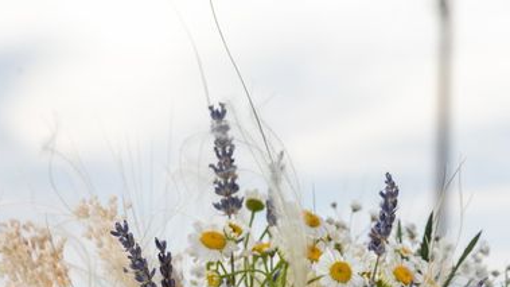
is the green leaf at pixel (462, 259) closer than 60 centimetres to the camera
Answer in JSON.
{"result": false}
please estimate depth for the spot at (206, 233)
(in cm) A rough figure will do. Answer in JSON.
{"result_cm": 76}
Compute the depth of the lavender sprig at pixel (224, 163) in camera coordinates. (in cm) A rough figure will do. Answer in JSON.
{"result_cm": 76}
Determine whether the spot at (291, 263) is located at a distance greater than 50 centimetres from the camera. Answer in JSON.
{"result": true}
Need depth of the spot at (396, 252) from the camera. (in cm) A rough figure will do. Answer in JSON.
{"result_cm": 77}
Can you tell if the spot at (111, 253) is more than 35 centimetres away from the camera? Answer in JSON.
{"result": true}
